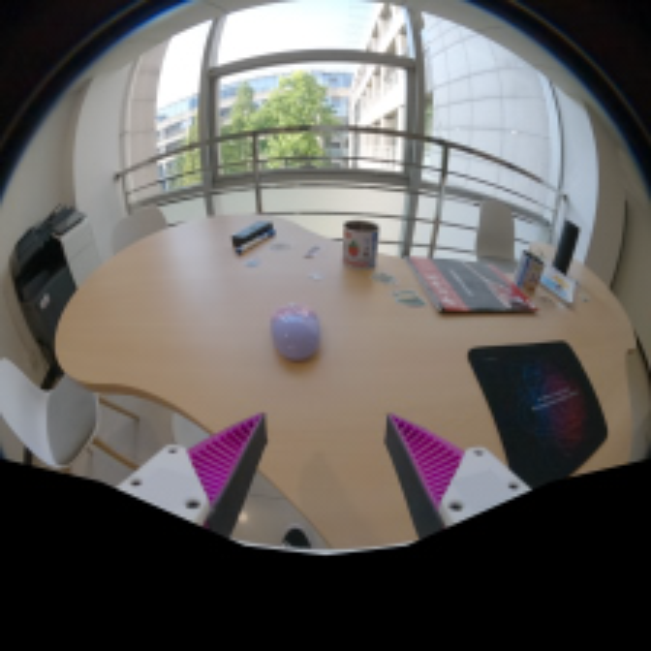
> If a vertical crop line were drawn between the notebook and the mug, which side, right or left, should you keep to retain the mug?
left
> For an observer way out past the pale lavender mouse and the mug, facing the camera, which would be the background object, the mug or the pale lavender mouse?
the pale lavender mouse
> If x increases rightward in the image, is the image x of the notebook minus the image x of the mug negative or positive?
positive
> If the pale lavender mouse is ranked as less distant from the camera than the notebook, is that ranking correct or wrong?
correct
